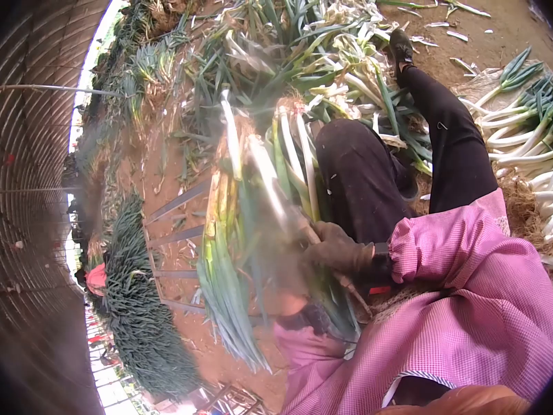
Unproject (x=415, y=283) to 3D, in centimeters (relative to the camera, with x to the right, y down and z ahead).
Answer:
(22.4, 12.5, 27.4)

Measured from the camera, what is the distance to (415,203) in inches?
25.93

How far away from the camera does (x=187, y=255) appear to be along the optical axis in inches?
55.98

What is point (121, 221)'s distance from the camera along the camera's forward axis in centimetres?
169.4

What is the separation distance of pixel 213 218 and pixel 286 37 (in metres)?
0.857

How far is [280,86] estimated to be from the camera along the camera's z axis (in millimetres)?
767

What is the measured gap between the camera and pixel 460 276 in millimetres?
194

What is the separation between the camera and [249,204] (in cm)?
61.1

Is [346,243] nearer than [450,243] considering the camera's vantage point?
No

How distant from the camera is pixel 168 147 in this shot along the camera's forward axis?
1460 mm

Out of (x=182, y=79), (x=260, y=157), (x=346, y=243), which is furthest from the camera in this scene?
(x=182, y=79)

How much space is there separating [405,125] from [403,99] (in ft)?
0.323

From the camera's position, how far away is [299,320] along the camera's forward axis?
0.373 metres

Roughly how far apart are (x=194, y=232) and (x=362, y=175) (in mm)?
744

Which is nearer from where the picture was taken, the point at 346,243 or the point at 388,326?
the point at 388,326

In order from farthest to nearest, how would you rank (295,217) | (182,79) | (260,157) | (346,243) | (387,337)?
1. (182,79)
2. (260,157)
3. (295,217)
4. (346,243)
5. (387,337)

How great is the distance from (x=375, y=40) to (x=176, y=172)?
58.30 inches

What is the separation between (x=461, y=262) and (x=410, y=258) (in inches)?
3.23

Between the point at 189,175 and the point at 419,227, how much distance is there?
51.64 inches

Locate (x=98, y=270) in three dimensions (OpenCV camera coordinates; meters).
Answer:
(-2.197, 0.794, 1.841)

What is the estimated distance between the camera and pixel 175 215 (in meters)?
1.407

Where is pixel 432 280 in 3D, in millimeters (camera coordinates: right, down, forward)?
(232, 111, 240)

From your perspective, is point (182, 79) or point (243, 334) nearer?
point (243, 334)
